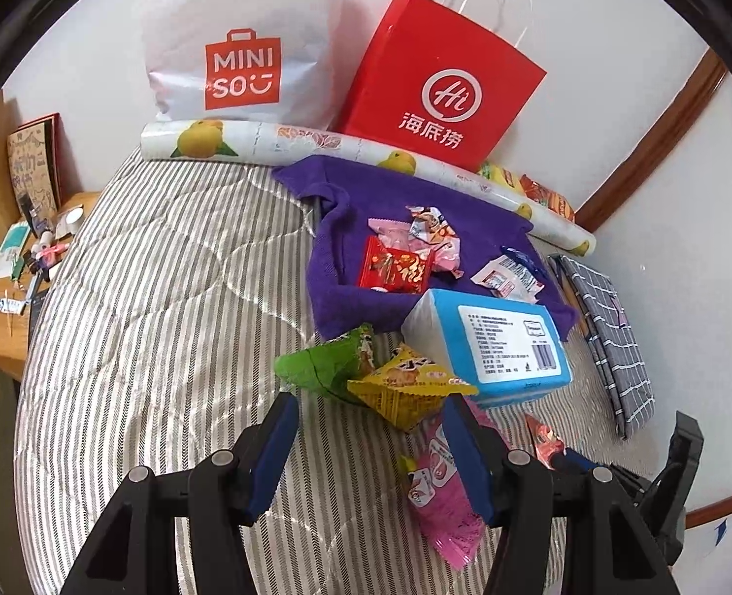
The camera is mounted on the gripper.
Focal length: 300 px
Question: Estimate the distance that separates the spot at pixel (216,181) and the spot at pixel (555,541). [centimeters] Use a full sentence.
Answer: The segment joining the spot at pixel (216,181) and the spot at pixel (555,541) has a length of 53 centimeters.

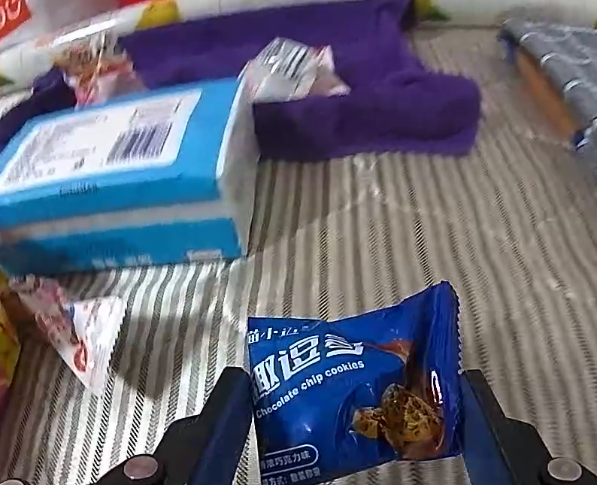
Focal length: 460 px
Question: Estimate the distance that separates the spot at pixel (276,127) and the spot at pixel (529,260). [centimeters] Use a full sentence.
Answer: The segment joining the spot at pixel (276,127) and the spot at pixel (529,260) has a length of 16 centimeters.

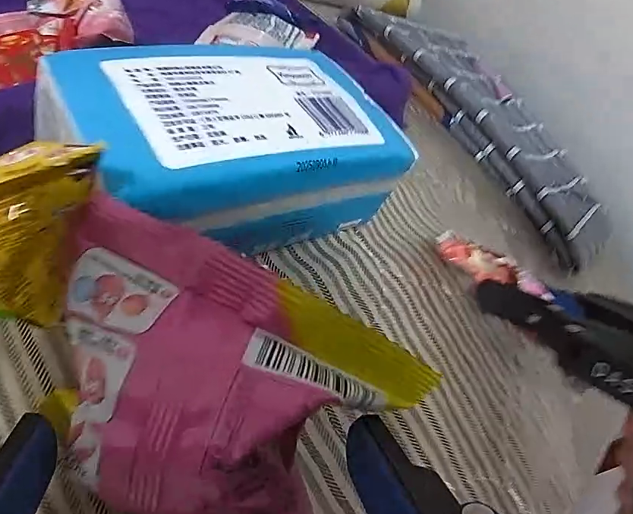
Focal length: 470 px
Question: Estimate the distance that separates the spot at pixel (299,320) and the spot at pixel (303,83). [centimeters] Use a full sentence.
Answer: The segment joining the spot at pixel (299,320) and the spot at pixel (303,83) has a length of 14 centimeters.

